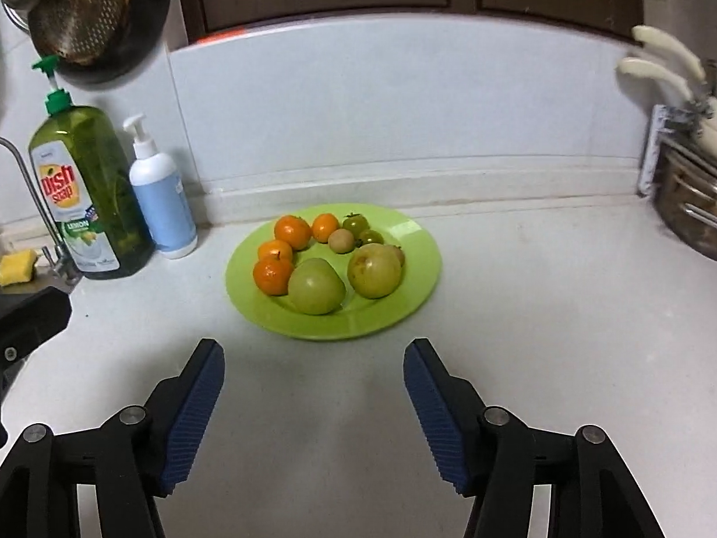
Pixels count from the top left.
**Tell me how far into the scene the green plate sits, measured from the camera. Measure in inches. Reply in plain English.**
12.1 in.

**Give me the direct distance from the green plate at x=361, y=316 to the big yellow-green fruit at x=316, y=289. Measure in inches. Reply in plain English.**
Straight line: 1.8 in.

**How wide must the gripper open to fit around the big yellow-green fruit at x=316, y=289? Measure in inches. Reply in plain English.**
I'd say 1.9 in.

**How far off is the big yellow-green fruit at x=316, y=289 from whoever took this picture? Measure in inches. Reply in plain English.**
The camera is 12.0 in from the big yellow-green fruit at x=316, y=289.

